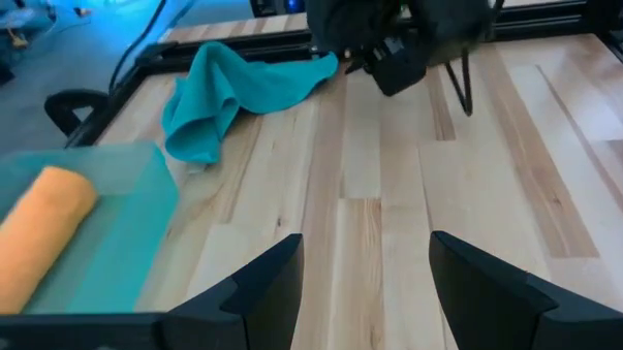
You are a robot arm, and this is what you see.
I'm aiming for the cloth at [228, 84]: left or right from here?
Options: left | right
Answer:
left
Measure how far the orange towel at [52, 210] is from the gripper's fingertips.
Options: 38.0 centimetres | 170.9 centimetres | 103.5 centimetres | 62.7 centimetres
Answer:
38.0 centimetres
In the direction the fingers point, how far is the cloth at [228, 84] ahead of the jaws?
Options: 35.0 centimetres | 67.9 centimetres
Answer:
35.0 centimetres
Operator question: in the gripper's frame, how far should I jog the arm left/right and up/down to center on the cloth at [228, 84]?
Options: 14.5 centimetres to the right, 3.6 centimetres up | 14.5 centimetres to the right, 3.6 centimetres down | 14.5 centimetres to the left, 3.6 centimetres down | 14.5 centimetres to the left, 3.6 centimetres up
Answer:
14.5 centimetres to the left, 3.6 centimetres up
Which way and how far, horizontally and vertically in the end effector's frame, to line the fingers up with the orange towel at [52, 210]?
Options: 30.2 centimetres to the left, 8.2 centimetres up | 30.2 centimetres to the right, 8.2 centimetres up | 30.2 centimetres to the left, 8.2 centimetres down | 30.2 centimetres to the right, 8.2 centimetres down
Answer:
30.2 centimetres to the left, 8.2 centimetres down
